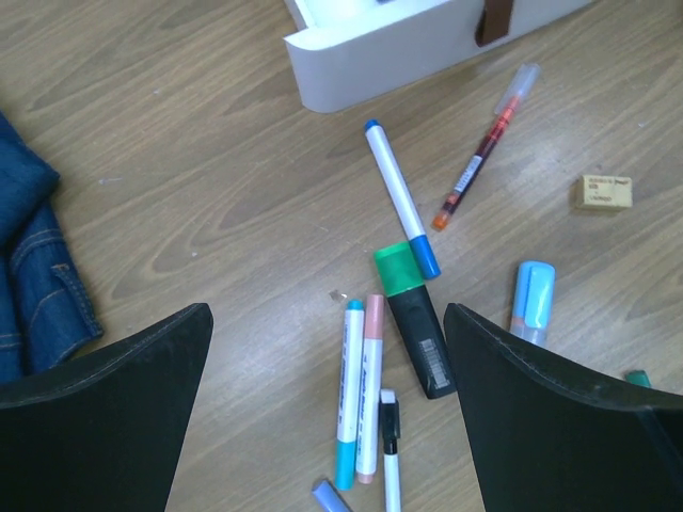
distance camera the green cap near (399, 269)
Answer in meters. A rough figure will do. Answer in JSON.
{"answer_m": 0.28}

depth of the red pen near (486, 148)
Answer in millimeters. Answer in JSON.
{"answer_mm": 299}

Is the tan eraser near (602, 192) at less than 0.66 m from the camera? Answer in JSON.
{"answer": true}

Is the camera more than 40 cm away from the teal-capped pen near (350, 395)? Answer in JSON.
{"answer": false}

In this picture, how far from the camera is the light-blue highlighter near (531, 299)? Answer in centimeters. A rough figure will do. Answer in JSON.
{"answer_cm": 27}

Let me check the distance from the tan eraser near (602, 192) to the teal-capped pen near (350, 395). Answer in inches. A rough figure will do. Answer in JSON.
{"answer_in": 9}

